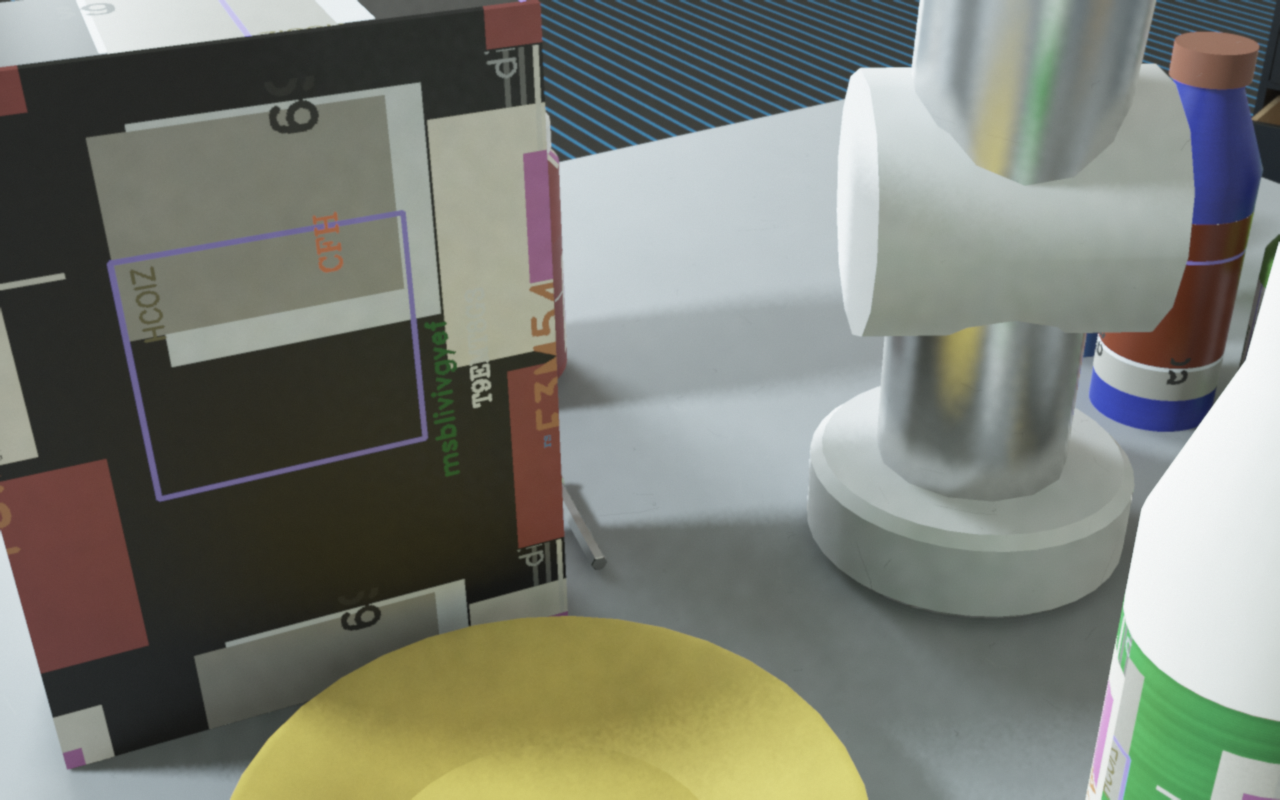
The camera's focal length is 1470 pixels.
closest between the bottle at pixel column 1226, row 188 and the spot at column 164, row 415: spot at column 164, row 415
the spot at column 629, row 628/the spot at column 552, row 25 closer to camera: spot at column 629, row 628
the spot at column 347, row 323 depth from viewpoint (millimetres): 417
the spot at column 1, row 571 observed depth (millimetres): 536
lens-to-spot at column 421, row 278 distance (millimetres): 420
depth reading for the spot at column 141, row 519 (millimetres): 419
